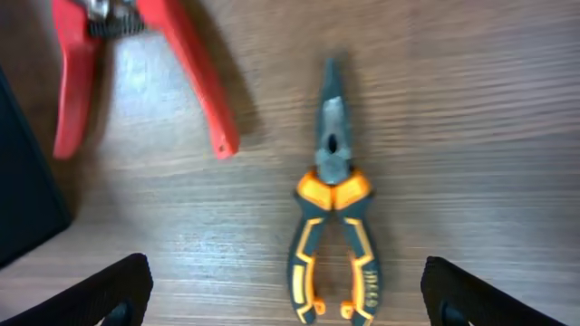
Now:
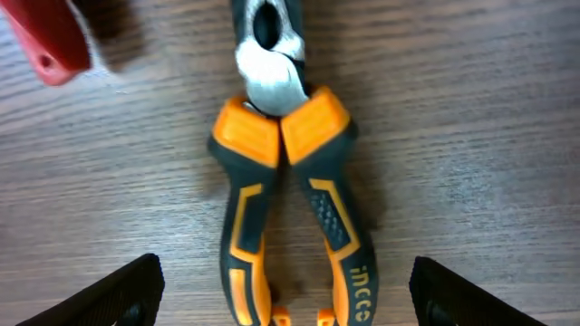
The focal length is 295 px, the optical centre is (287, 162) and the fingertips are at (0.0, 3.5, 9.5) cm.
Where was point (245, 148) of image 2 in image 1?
[313, 199]
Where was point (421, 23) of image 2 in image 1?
[412, 142]
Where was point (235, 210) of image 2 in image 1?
[302, 231]
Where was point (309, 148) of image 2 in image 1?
[347, 202]
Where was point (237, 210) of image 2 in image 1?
[305, 231]
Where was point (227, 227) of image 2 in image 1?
[296, 240]
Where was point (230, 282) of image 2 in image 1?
[295, 274]
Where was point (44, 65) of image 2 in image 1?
[220, 150]
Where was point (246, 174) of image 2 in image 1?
[312, 212]
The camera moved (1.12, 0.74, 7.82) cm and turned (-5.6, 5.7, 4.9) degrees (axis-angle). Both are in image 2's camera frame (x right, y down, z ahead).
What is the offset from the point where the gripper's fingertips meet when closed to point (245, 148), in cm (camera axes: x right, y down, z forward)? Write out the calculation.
In image 1: (313, 199)
Lens distortion: small
With the camera's turn undone = (313, 199) rotated by (5.6, -5.7, -4.9) degrees = (285, 169)
Shift in x = 285 - 245 = 40 px
Pixels from centre = 285 - 287 = -2 px
Depth = (focal length * move right - pixels from centre * move ahead) / shift = (295 * 1.12 - (-2) * 7.82) / 40 = (330.4 - (-15.64)) / 40 = 346.04 / 40 = 8.7 cm
Right of the camera = (x - centre x) * depth / focal length = (245 - 287) * 8.7 / 295 = -1.2 cm
Down from the camera = (y - centre y) * depth / focal length = (148 - 162) * 8.7 / 295 = -0.4 cm
From the fingertips = (right, down, depth) - fingertips = (-1.2, -0.4, 8.7) - (0.0, 3.5, 9.5) = (-1.2, -3.9, -0.8) cm
Between the fingers? no
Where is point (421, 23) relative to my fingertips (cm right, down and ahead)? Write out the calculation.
In image 1: (412, 142)
Lens distortion: small
With the camera's turn undone = (412, 142) rotated by (5.6, -5.7, -4.9) degrees = (377, 105)
Shift in y = 105 - 23 = 82 px
Pixels from centre = 105 - 162 = -57 px
Depth = (focal length * move down - pixels from centre * move ahead) / shift = (295 * 0.74 - (-57) * 7.82) / 82 = (218.3 - (-445.74)) / 82 = 664.04 / 82 = 8.1 cm
Right of the camera = (x - centre x) * depth / focal length = (421 - 287) * 8.1 / 295 = 3.7 cm
Down from the camera = (y - centre y) * depth / focal length = (23 - 162) * 8.1 / 295 = -3.8 cm
From the fingertips = (right, down, depth) - fingertips = (3.7, -3.8, 8.1) - (0.0, 3.5, 9.5) = (3.7, -7.3, -1.4) cm
Between the fingers? no
